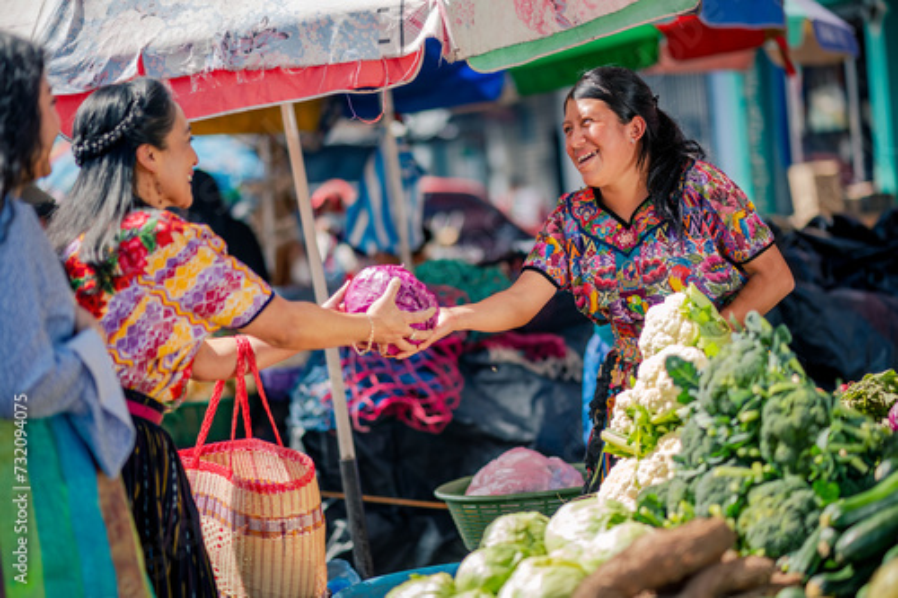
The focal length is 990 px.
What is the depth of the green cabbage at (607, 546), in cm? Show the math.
Endpoints: (549, 554), (652, 528)
Physical span ≈ 23.5 cm
Span in pixels = √((652 − 549)² + (554 − 528)²) = 106 px
Depth = focal length × physical span / span in pixels = 990 × 23.5 / 106 = 219.5 cm
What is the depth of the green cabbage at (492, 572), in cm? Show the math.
Endpoints: (457, 591), (529, 552)
Physical span ≈ 19.0 cm
Span in pixels = √((529 − 457)² + (591 − 552)²) = 82 px
Depth = focal length × physical span / span in pixels = 990 × 19.0 / 82 = 229.4 cm
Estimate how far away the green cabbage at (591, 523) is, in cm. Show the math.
Endpoints: (544, 536), (630, 510)
Physical span ≈ 21.2 cm
Span in pixels = √((630 − 544)² + (536 − 510)²) = 90 px
Depth = focal length × physical span / span in pixels = 990 × 21.2 / 90 = 233.2 cm
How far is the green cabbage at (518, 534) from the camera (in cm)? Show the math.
Endpoints: (479, 543), (545, 550)
Physical span ≈ 16.2 cm
Span in pixels = √((545 − 479)² + (550 − 543)²) = 66 px
Depth = focal length × physical span / span in pixels = 990 × 16.2 / 66 = 243.0 cm
